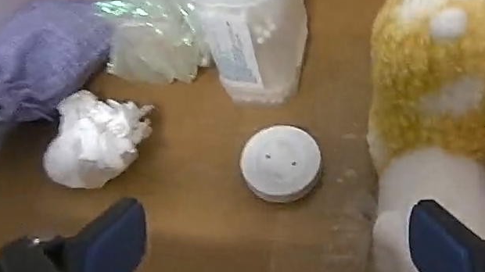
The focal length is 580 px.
As the crow flies, the box near [231, 255] to the small white cap near [279, 163] is 5.1 centimeters.
The small white cap near [279, 163] is approximately 4.0 centimeters in width.
The scene depth at the box near [231, 255] is 27.4 centimeters.
